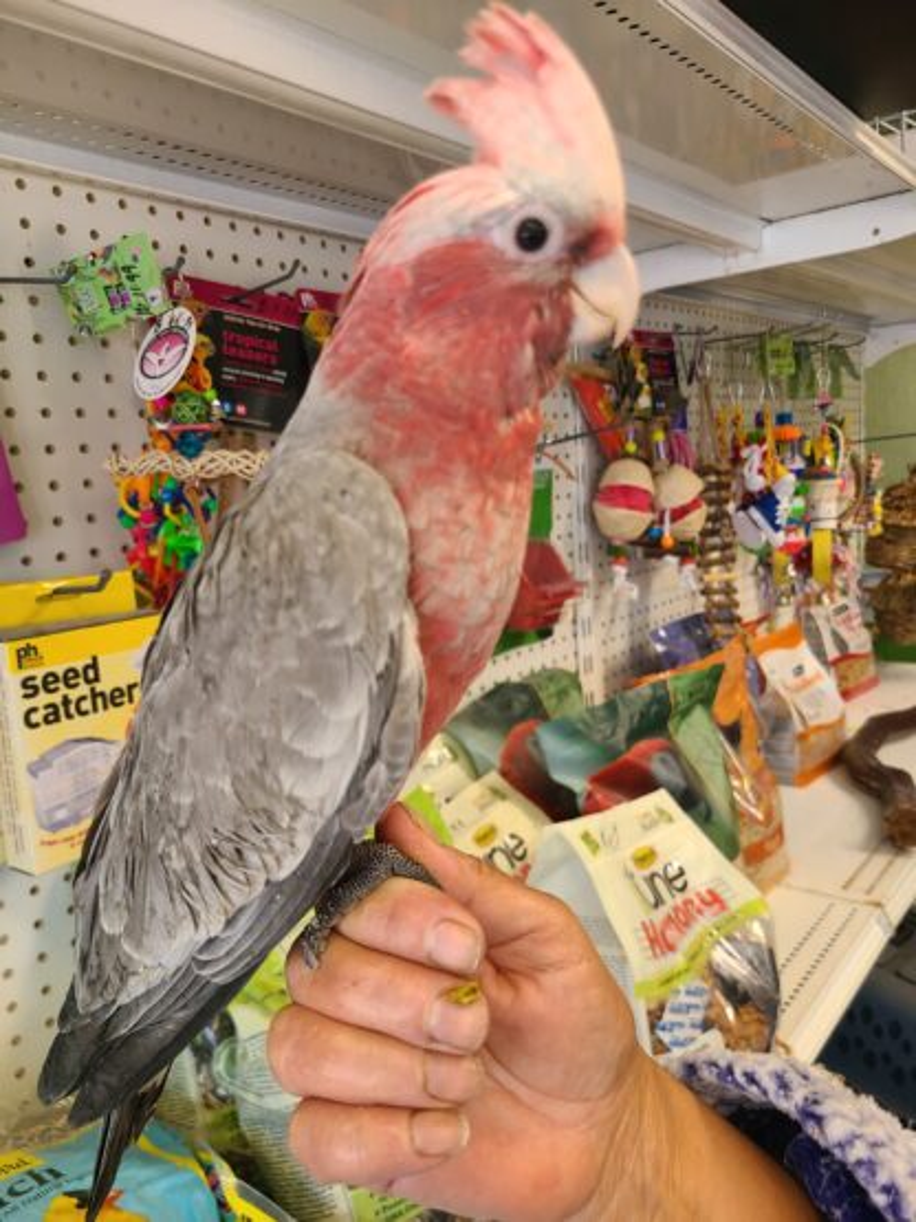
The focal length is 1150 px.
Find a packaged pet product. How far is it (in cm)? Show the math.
Pixel: (668, 923)
Opposite edges: (586, 817), (765, 1051)
Size in the image = √((765 - 586)² + (1051 - 817)²) = 295 px
Real size ≈ 14.0 cm
Distance = focal length × real size / size in the image = 1150 × 14.0 / 295 = 54.6 cm
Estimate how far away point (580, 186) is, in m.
0.27
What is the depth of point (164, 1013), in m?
0.32
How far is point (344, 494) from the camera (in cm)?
28.0
